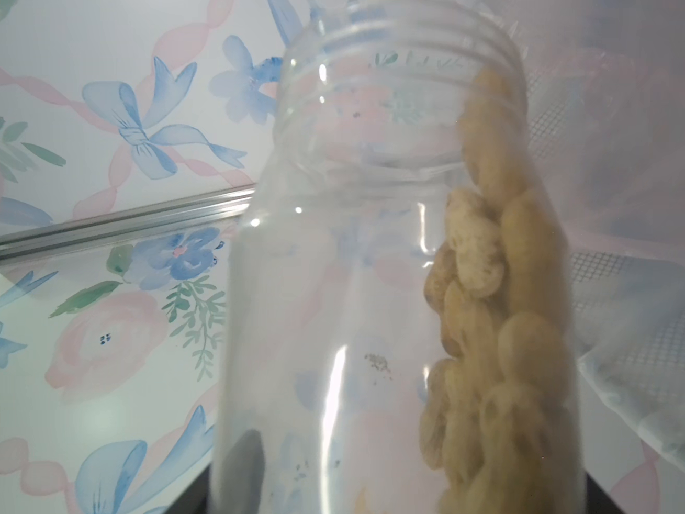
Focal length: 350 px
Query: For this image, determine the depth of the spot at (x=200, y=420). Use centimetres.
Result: 40
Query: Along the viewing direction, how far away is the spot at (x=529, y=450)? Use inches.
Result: 3
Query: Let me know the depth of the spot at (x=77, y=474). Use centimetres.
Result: 39
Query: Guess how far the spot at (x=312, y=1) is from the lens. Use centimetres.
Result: 45
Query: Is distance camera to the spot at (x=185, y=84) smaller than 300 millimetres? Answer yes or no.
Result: no
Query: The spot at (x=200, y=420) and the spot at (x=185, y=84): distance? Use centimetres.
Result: 40
